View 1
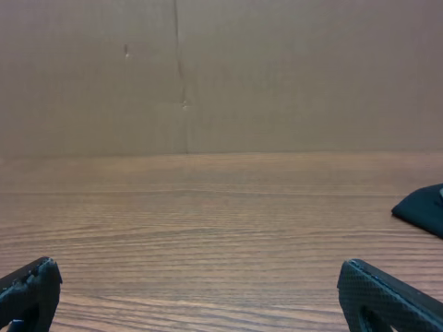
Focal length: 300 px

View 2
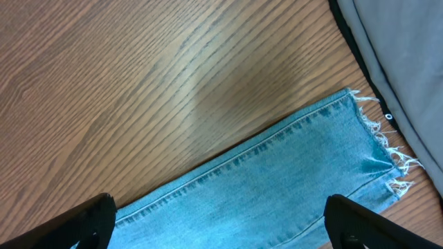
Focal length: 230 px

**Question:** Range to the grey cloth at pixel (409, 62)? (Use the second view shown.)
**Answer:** Depth: 23.6 cm.

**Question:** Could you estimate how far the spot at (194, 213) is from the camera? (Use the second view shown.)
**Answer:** 30.8 cm or so.

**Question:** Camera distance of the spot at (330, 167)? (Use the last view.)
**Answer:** Looks like 28.2 cm.

